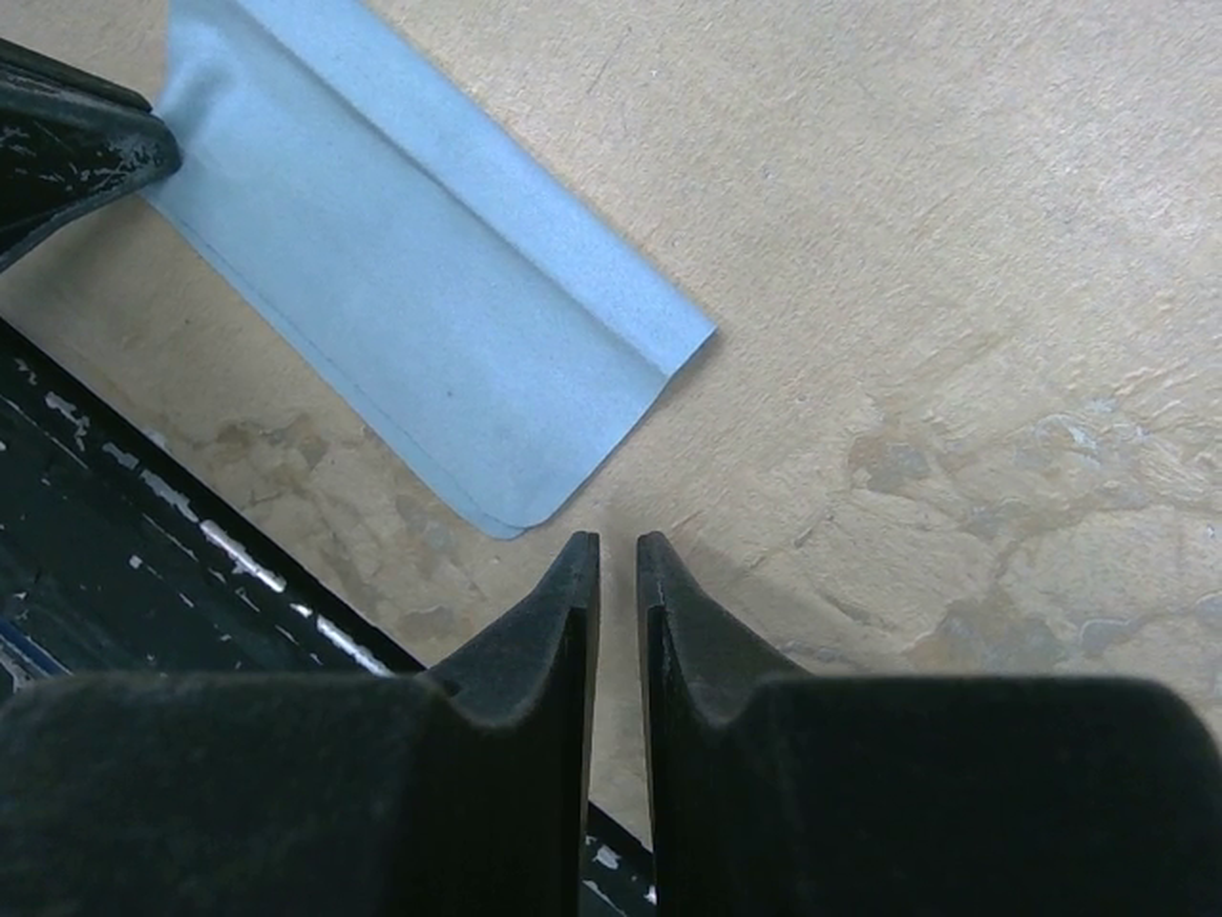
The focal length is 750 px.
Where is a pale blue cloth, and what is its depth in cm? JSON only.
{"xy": [485, 323], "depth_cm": 16.3}
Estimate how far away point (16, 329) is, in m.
0.187
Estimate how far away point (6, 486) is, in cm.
19.0
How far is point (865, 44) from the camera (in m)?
0.143
